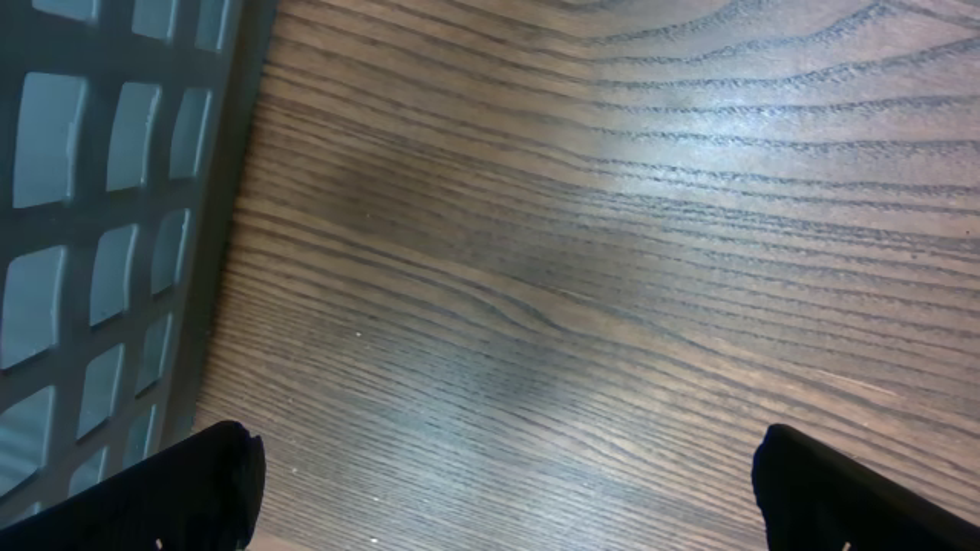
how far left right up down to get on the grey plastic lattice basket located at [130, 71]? left: 78 millimeters / up: 65 millimeters
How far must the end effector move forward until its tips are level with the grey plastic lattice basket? about 45 millimeters
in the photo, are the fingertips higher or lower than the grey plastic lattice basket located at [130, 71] lower
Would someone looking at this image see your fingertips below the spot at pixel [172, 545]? no
